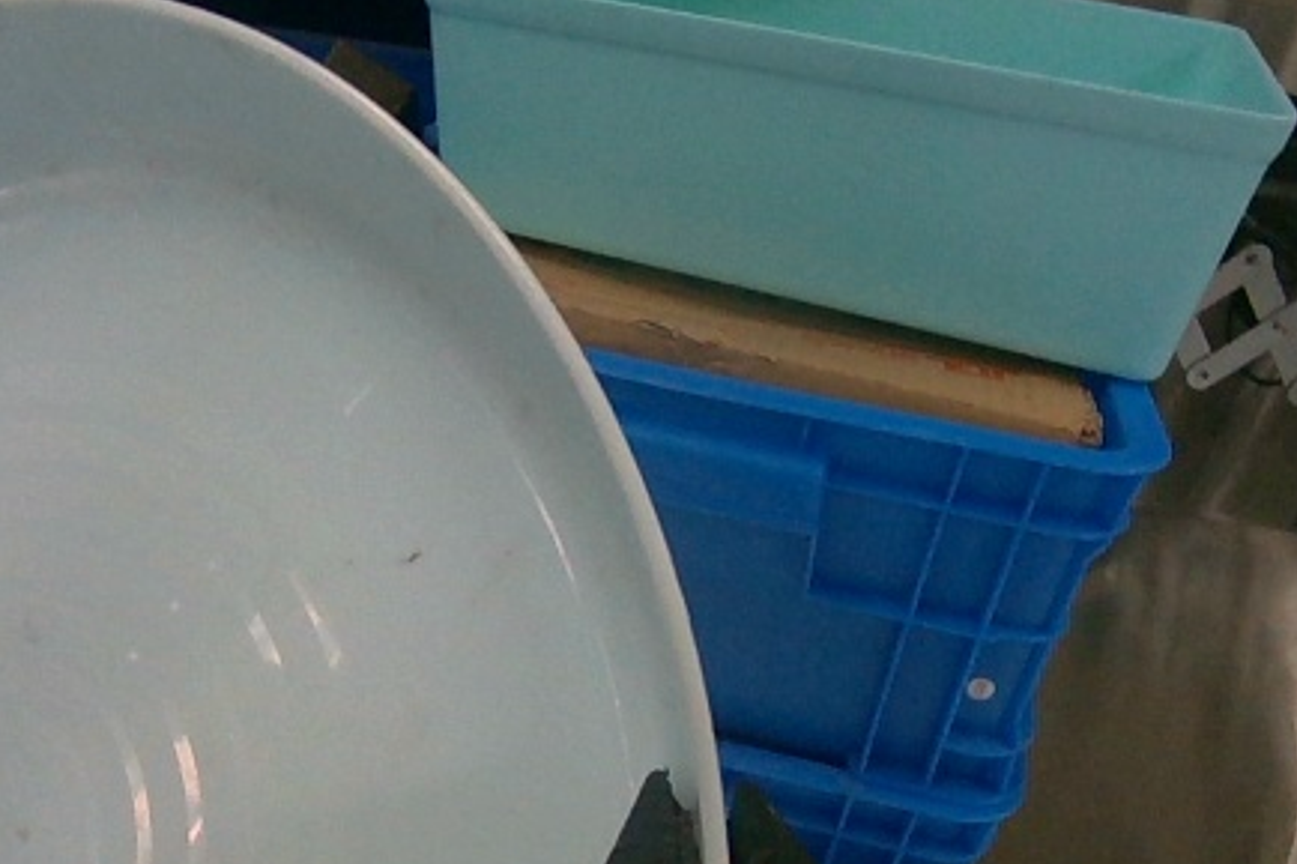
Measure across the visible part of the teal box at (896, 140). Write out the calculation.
Real size ~ 30.8 cm
Edge pixels: (434, 42), (1238, 214)
Size in the image = sqrt((1238 - 434)**2 + (214 - 42)**2) = 822 px
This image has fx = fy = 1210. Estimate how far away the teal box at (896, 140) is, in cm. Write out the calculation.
Distance = focal length * real size / size in the image = 1210 * 30.8 / 822 = 45.3 cm
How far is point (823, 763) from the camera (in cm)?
49.0
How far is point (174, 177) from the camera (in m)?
0.128
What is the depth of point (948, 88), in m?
0.419
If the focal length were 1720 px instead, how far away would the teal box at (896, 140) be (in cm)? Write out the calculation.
Distance = focal length * real size / size in the image = 1720 * 30.8 / 822 = 64.4 cm
